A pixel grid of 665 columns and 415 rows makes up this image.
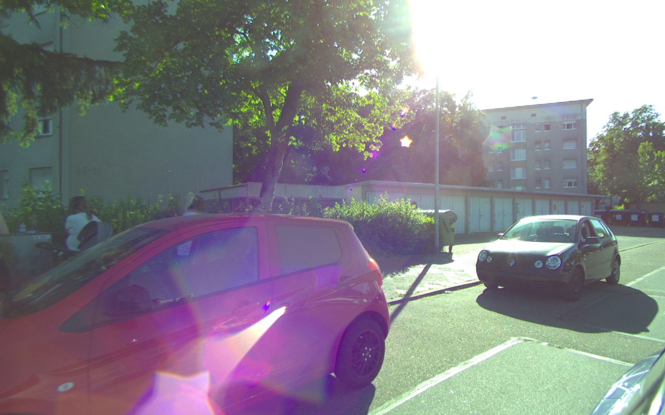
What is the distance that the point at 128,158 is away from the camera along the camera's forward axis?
695 inches

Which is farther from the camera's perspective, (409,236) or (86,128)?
(86,128)

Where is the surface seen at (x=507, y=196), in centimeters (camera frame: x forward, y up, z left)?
(2481, 69, -1205)

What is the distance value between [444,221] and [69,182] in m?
15.2

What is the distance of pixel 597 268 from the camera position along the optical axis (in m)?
6.64

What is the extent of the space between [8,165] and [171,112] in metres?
15.4

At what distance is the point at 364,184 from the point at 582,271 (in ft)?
38.1

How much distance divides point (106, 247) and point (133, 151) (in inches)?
706

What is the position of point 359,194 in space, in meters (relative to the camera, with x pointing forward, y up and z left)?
(17.37, 0.58, -1.33)

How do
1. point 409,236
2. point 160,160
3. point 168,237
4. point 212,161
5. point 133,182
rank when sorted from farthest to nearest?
point 212,161 > point 160,160 > point 133,182 > point 409,236 > point 168,237

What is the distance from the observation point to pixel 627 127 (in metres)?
53.0

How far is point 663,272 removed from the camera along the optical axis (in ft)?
28.3

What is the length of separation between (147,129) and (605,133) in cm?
6225

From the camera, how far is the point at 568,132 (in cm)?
5084

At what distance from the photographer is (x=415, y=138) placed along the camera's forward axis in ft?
122

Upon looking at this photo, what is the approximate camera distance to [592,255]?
6.51m

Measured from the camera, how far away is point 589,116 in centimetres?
4990

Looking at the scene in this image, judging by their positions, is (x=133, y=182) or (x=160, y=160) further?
(x=160, y=160)

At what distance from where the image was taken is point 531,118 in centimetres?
5263

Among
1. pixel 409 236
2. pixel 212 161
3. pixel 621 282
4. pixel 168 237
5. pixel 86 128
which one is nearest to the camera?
pixel 168 237

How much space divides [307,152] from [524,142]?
37922 millimetres

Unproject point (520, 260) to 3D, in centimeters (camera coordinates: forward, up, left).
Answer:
(629, -89, -329)

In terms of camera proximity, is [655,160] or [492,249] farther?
[655,160]
